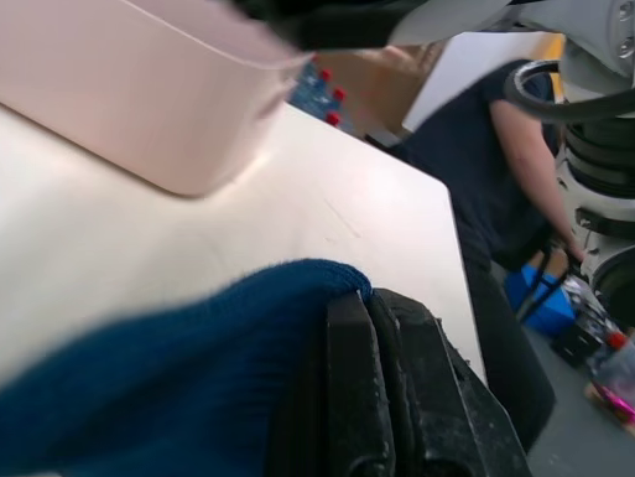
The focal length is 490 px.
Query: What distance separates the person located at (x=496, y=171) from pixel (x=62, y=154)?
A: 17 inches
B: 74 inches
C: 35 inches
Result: C
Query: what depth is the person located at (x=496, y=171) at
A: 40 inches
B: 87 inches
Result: A
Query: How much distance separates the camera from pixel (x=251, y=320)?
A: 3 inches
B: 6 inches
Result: A
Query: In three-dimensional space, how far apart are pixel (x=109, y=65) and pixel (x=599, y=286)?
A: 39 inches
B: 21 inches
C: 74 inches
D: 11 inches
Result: D
